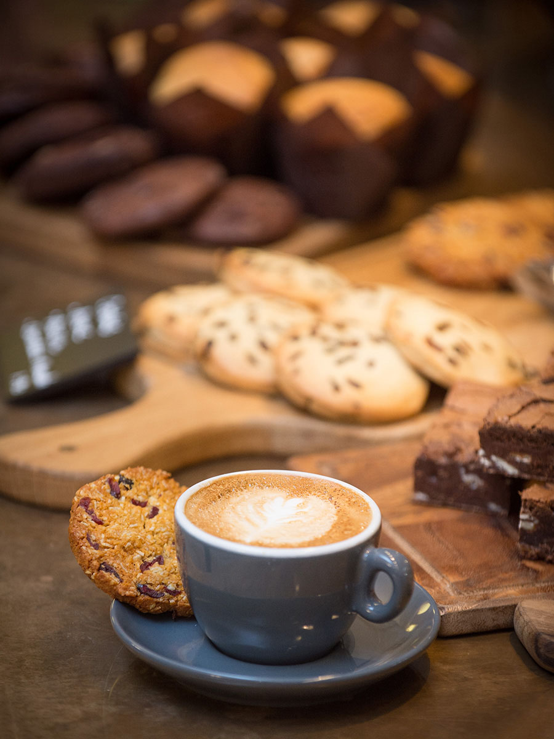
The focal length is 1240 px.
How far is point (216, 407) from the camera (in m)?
0.822
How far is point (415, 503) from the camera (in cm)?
68.0
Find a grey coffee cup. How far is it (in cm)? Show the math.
Position in the image: (285, 585)
Endpoints: (184, 581), (410, 592)
Size in pixels = sqrt((410 - 184)**2 + (592 - 581)**2) = 226 px
True size ~ 9.3 cm
Distance from the camera = focal length * true size / size in pixels = 1240 * 9.3 / 226 = 51.0 cm
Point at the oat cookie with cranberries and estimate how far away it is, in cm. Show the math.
Position in the image: (130, 538)
Endpoints: (108, 474), (156, 612)
Size in pixels = sqrt((156 - 108)**2 + (612 - 474)**2) = 146 px
True size ~ 6.6 cm
Distance from the camera = focal length * true size / size in pixels = 1240 * 6.6 / 146 = 56.1 cm
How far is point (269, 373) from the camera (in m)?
0.831
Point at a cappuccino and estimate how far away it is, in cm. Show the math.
Position in the image: (277, 510)
Endpoints: (184, 506), (370, 513)
Size in pixels = sqrt((370 - 184)**2 + (513 - 506)**2) = 186 px
True size ~ 7.9 cm
Distance from the camera = focal length * true size / size in pixels = 1240 * 7.9 / 186 = 52.7 cm
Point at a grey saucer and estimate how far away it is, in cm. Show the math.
Position in the image: (281, 681)
Endpoints: (139, 657), (429, 643)
Size in pixels = sqrt((429 - 139)**2 + (657 - 643)**2) = 290 px
True size ~ 12.3 cm
Distance from the camera = focal length * true size / size in pixels = 1240 * 12.3 / 290 = 52.6 cm
